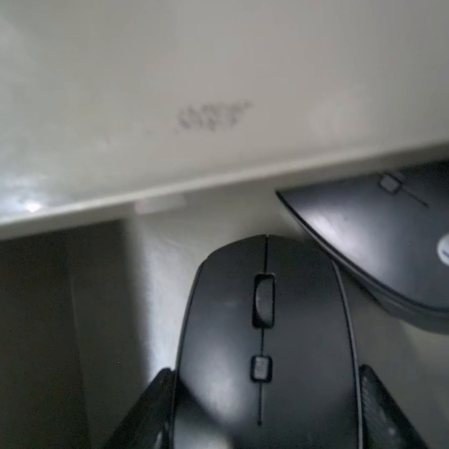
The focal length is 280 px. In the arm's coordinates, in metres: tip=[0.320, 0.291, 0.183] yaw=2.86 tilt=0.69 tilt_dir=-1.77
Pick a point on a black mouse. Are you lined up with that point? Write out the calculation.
Black mouse: pixel (266, 407)
Where the gripper would land if lowered straight down: (259, 390)
Error right in the picture ≈ 0.003 m
Error up in the picture ≈ 0.001 m
Picture right, in the arm's axes = (cos(yaw), sin(yaw)) = (cos(2.86), sin(2.86)) = (-0.961, 0.278)
Picture up, in the arm's axes = (-sin(yaw), cos(yaw)) = (-0.278, -0.961)
Move = error right × picture right + error up × picture up = 0.003 × (-0.961, 0.278) + 0.001 × (-0.278, -0.961) = (-0.003, 0.000) m
Goal = tip + move = (0.320, 0.291) + (-0.003, 0.000) = (0.317, 0.291) m
Length of the move = √((-0.003)² + 0.000²) = 0.003 m
Lined up (within 0.02 m)? 0.003 < 0.02, so yes
